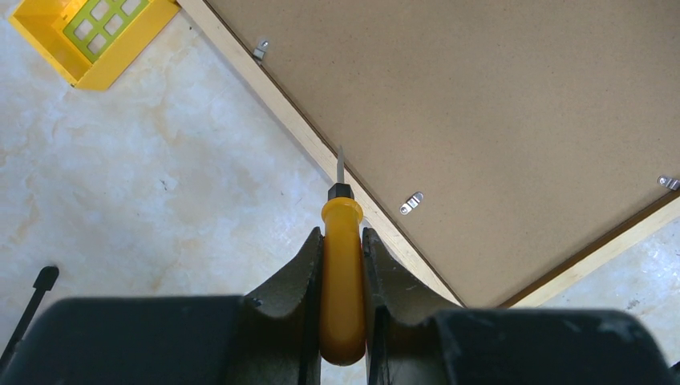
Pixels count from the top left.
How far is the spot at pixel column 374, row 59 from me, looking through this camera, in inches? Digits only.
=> 10.5
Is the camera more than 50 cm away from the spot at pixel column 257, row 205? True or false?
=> False.
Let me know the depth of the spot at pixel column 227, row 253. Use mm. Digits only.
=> 319
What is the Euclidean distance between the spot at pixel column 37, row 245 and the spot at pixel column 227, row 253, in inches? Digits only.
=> 7.3
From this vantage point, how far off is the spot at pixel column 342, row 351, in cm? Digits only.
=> 9.5
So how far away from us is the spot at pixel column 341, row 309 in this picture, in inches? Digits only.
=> 4.0
